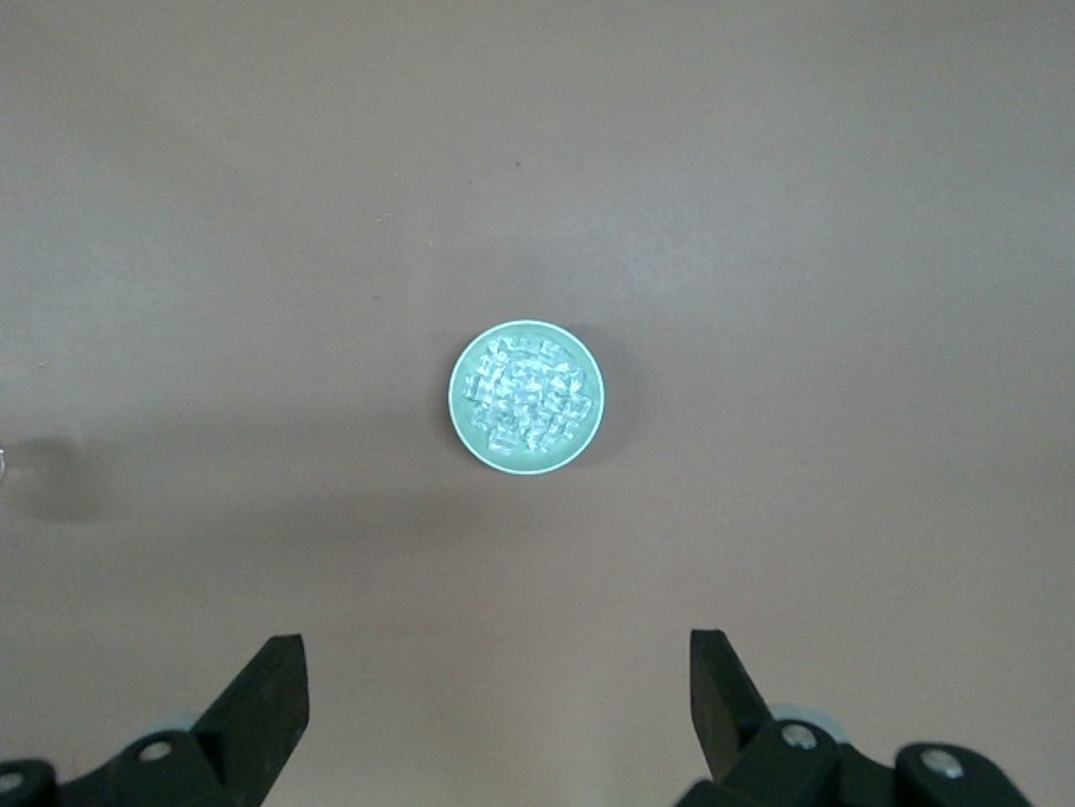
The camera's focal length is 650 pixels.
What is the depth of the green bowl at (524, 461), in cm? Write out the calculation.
Physical size ≈ 13.6 cm
Edge pixels: (449, 396), (603, 396)
Apparent size = 603 - 449 = 154 px
Distance = focal length × physical size / apparent size = 650 × 13.6 / 154 = 57.4 cm
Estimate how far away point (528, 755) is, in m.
0.666
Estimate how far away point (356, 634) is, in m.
0.645
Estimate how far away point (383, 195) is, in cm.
58.9
